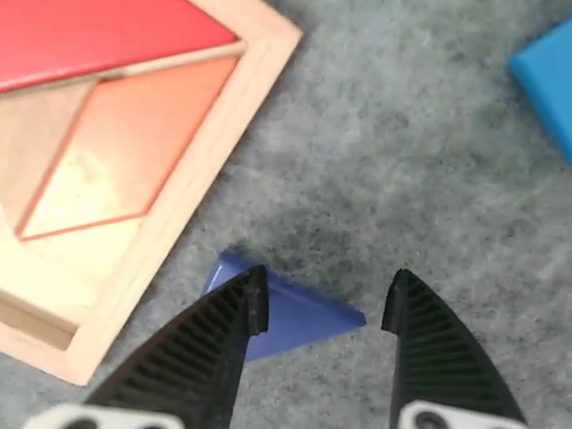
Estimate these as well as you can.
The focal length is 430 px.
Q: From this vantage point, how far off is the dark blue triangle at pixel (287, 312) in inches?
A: 5 in
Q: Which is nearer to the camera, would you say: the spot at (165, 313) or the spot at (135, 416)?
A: the spot at (135, 416)
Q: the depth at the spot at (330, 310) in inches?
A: 5 in
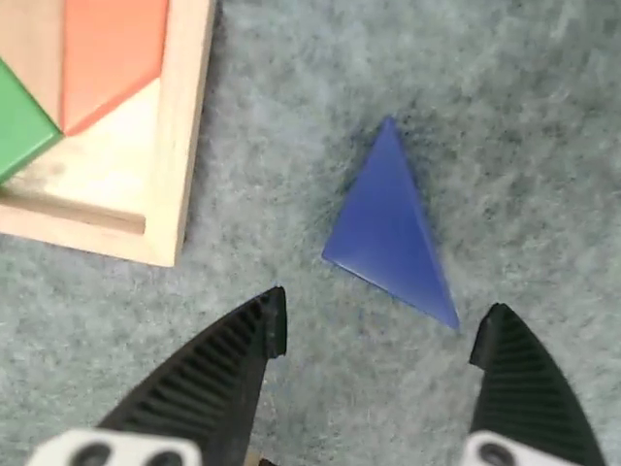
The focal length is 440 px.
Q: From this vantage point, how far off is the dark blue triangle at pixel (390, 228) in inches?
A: 5 in
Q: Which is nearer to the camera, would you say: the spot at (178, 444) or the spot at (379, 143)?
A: the spot at (178, 444)
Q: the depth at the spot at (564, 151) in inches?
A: 5 in
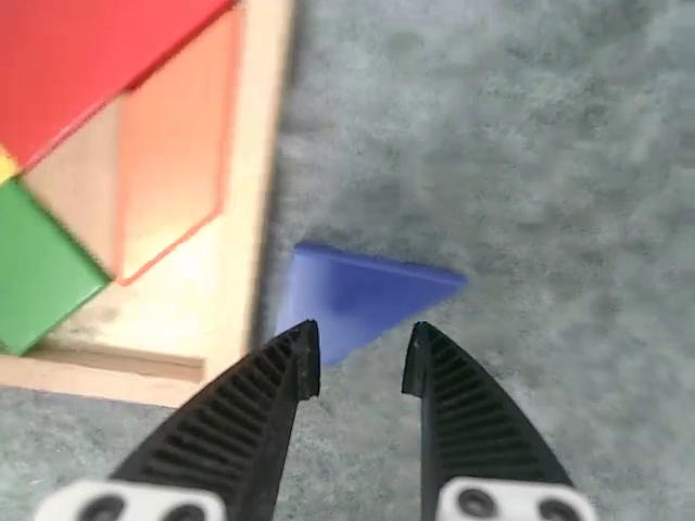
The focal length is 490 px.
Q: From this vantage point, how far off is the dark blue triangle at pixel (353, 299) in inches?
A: 5 in
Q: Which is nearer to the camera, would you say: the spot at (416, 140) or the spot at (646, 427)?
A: the spot at (416, 140)
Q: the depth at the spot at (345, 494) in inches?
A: 6 in
